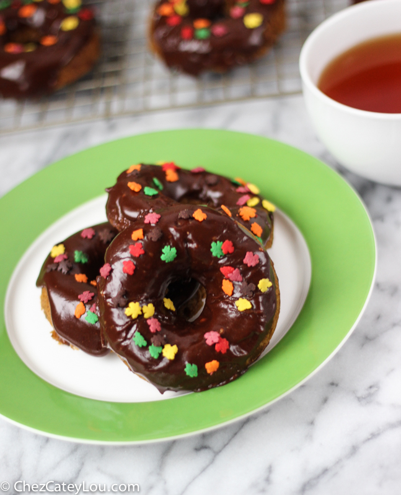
**Question:** Estimate the distance between the camera and the baked pumpkin donut at column 159, row 310. I need it in centimetres.
**Answer:** approximately 31.6 centimetres

**Question:** Would a ruler show the baked pumpkin donut at column 159, row 310 as wider than 20 centimetres?
**Answer:** nope

